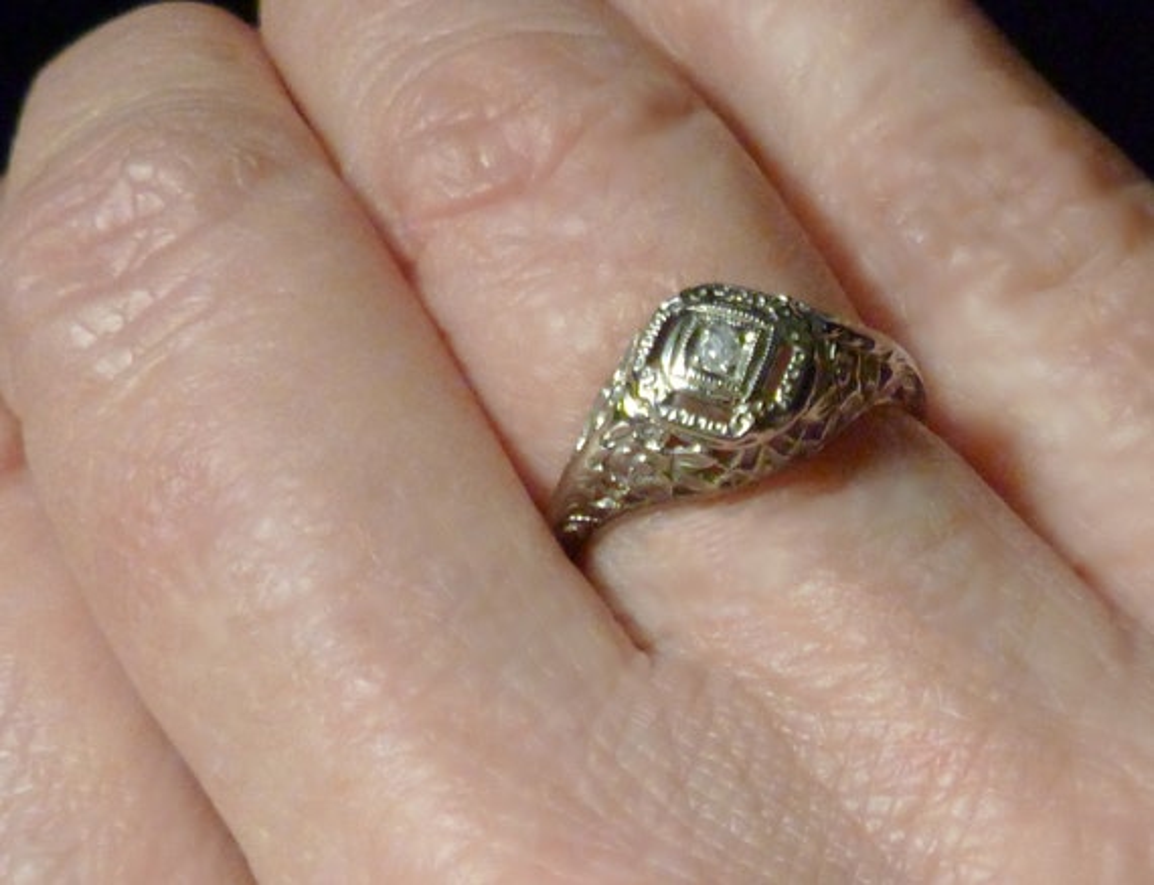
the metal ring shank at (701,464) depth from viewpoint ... 12.9cm
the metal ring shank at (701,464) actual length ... 1.9cm
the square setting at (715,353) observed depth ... 12.8cm
